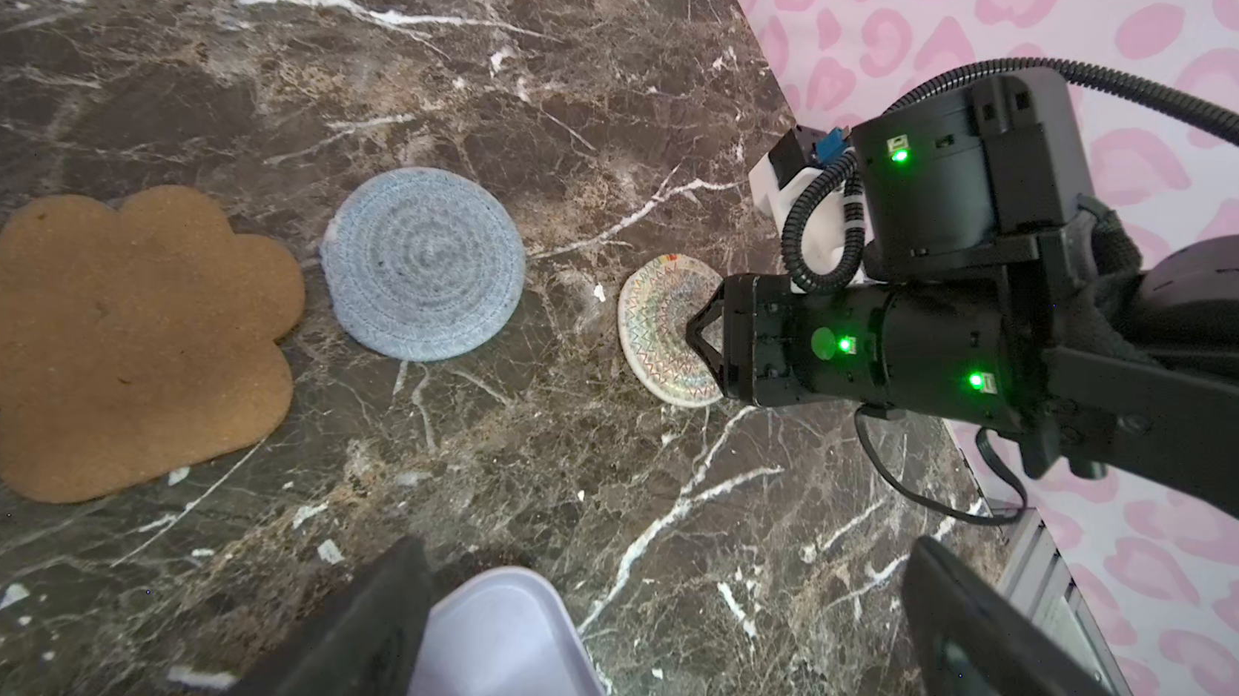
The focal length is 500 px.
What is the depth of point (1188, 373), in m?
0.129
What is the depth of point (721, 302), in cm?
30.3
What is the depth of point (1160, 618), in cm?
46.7
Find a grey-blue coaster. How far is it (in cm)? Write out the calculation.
Location: (421, 248)
Edge pixels: (399, 169), (449, 356)
Size in the image = √((449 − 399)² + (356 − 169)²) = 194 px
Physical size ≈ 10.6 cm
Distance from the camera = focal length × physical size ÷ size in the image = 500 × 10.6 ÷ 194 = 27.3 cm
